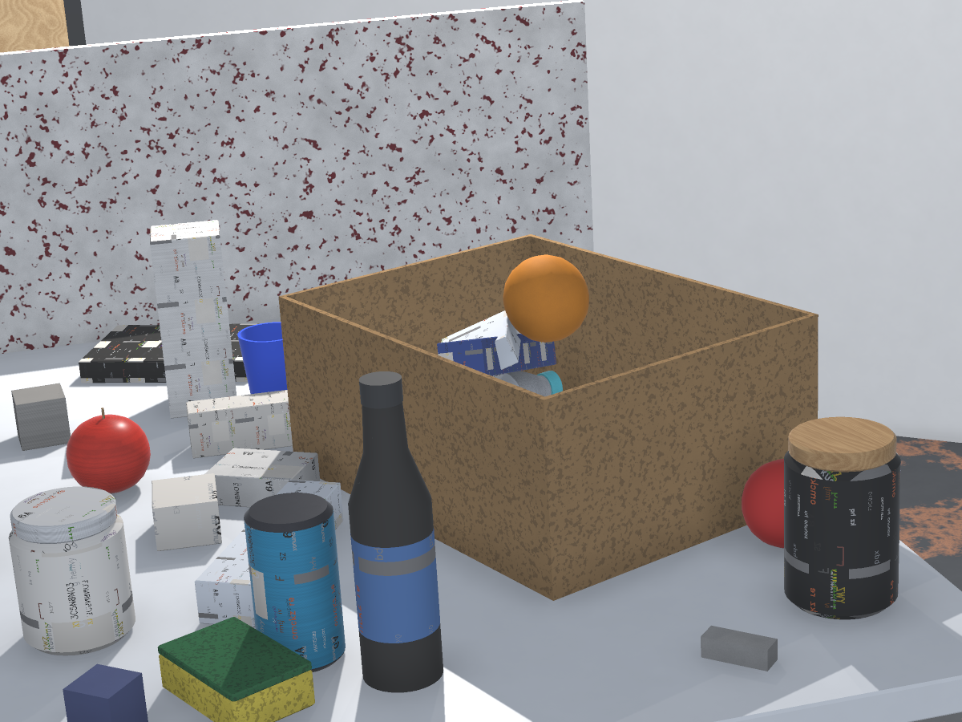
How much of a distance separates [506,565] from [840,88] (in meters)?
2.70

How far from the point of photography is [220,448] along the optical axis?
5.845 ft

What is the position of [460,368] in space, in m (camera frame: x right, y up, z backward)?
(-0.017, -0.006, -1.470)

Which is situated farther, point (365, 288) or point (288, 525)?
point (365, 288)

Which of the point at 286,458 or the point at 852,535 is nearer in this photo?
the point at 852,535

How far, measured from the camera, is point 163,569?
1.54 metres

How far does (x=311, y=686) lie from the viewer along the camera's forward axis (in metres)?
1.29

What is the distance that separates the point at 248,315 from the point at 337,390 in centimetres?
58.4

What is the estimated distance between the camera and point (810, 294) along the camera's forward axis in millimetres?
4134

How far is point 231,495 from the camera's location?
165.5cm

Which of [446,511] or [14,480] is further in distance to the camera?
[14,480]

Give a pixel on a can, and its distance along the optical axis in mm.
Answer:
(297,575), 1318 mm

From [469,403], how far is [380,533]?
22.5 centimetres

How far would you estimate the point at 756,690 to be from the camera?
128.7cm

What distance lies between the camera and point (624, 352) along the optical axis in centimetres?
177.1

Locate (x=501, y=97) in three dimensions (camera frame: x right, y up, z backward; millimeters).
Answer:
(25, 320, -2200)

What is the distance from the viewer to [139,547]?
1583 millimetres

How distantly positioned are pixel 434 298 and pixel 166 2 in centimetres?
306.8
